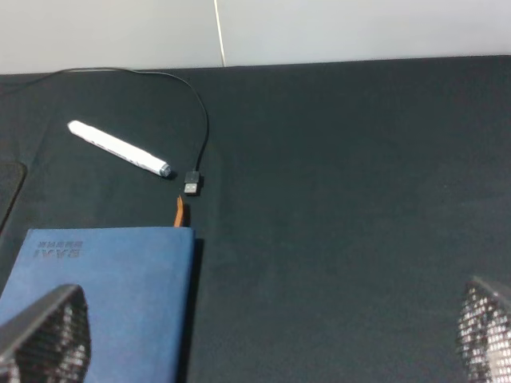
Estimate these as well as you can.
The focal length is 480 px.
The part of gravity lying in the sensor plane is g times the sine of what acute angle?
42°.
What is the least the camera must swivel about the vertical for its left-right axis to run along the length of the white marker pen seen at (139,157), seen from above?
35°.
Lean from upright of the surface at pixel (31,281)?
89°.
